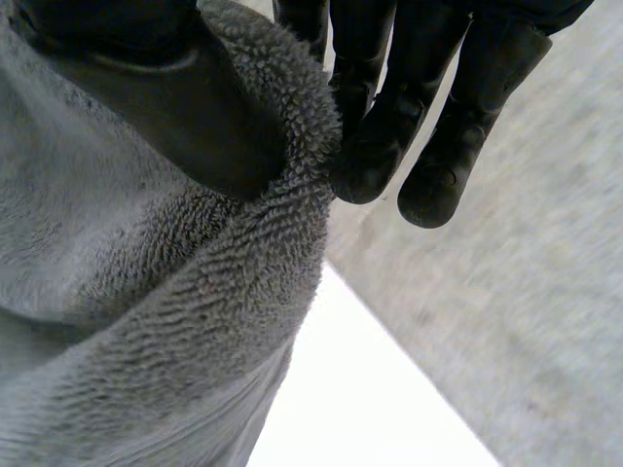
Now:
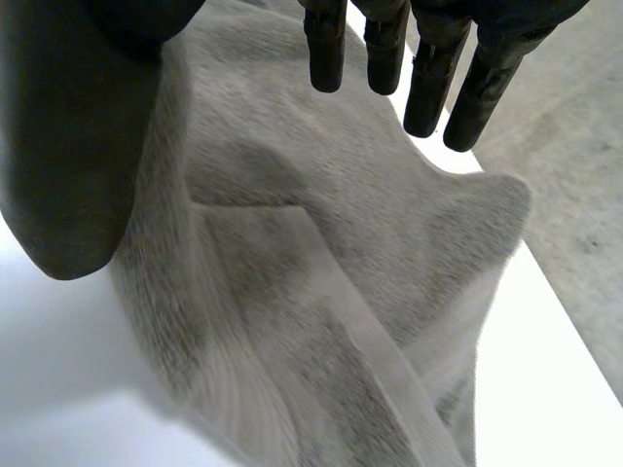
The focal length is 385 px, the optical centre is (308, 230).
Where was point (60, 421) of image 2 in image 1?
out of view
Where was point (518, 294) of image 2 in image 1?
[371, 384]
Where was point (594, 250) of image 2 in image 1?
[427, 323]
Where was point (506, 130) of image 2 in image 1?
[342, 236]
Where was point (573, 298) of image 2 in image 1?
[426, 364]
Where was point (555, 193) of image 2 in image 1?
[389, 280]
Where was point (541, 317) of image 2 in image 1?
[396, 396]
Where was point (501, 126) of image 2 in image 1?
[338, 233]
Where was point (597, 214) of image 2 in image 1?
[421, 293]
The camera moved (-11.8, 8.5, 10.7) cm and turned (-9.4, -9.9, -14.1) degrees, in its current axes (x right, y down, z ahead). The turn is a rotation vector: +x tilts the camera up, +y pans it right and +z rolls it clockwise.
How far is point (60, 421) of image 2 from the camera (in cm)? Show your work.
In image 1: out of view, so can't triangulate
Depth ≈ 16.6 cm
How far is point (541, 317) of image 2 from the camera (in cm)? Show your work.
In image 1: (396, 396)
Lens distortion: small
With the camera's turn undone = (396, 396) rotated by (9.4, 9.9, 14.1) degrees = (425, 355)
Parallax in x = 425 - 541 = -116 px
Pixels from centre = 425 - 308 = 117 px
Depth = (focal length × move right - pixels from centre × move ahead) / parallax = (385 × (-11.8) - 117 × 10.7) / (-116) = (-4543 - 1251.9) / (-116) = -5794.9 / (-116) = 50.0 cm
